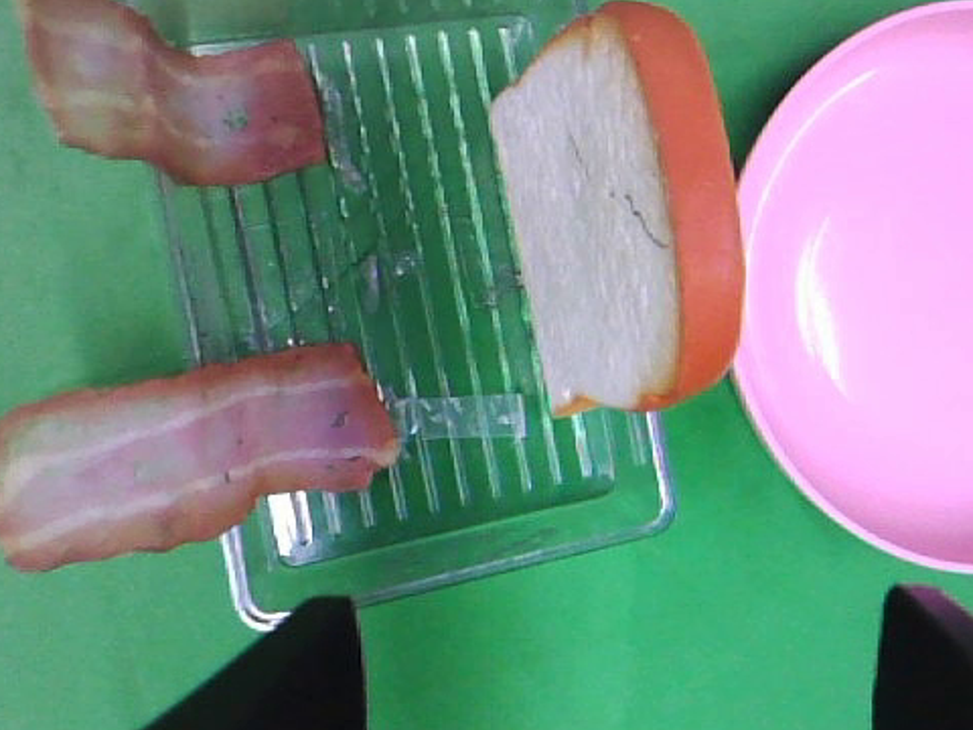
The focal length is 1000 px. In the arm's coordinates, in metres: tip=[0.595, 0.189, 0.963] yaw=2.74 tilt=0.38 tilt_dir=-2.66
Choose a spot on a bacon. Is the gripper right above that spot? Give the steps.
Bacon: pixel (148, 465)
Going straight down, the gripper lands at: (437, 439)
Gap right in the image ≈ -0.080 m
Gap up in the image ≈ 0.002 m
Image right, in the arm's axes = (cos(yaw), sin(yaw)) = (cos(2.74), sin(2.74)) = (-0.920, 0.391)
Image up, in the arm's axes = (-sin(yaw), cos(yaw)) = (-0.391, -0.920)
Move = gap right × image right + gap up × image up = -0.080 × (-0.920, 0.391) + 0.002 × (-0.391, -0.920) = (0.073, -0.033) m
Target = tip + move = (0.595, 0.189) + (0.073, -0.033) = (0.668, 0.156) m
Length of the move = √(0.073² + (-0.033)²) = 0.080 m
Lined up (within 0.02 m)? 0.080 ≥ 0.02, so no
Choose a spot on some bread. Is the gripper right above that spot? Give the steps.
Bread: pixel (609, 130)
Going straight down, the gripper lands at: (437, 439)
Gap right in the image ≈ 0.033 m
Gap up in the image ≈ 0.089 m
Image right, in the arm's axes = (cos(yaw), sin(yaw)) = (cos(2.74), sin(2.74)) = (-0.920, 0.391)
Image up, in the arm's axes = (-sin(yaw), cos(yaw)) = (-0.391, -0.920)
Move = gap right × image right + gap up × image up = 0.033 × (-0.920, 0.391) + 0.089 × (-0.391, -0.920) = (-0.065, -0.069) m
Target = tip + move = (0.595, 0.189) + (-0.065, -0.069) = (0.530, 0.120) m
Length of the move = √((-0.065)² + (-0.069)²) = 0.095 m
Lined up (within 0.02 m)? 0.095 ≥ 0.02, so no
